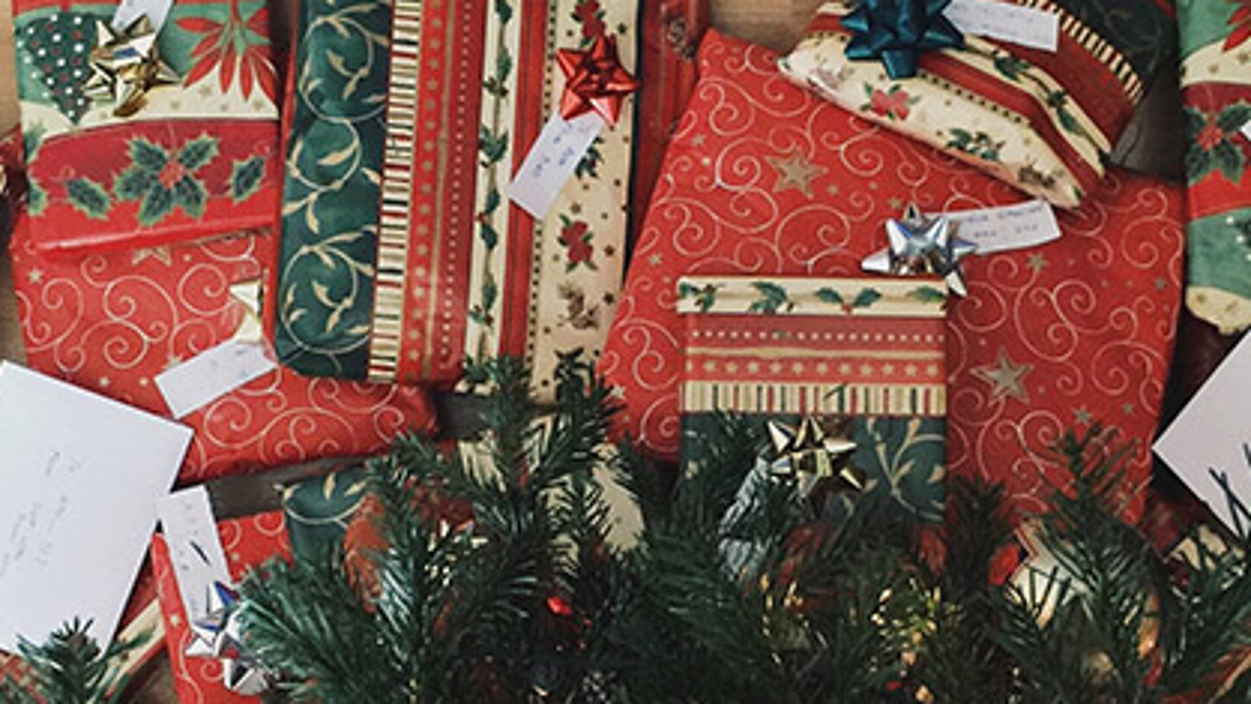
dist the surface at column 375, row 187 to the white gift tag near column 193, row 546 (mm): 196
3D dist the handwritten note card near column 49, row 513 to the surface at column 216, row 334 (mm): 122
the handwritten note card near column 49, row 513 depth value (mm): 1033
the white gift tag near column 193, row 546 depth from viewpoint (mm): 1016
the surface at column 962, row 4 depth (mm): 1009
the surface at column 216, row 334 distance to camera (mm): 1028
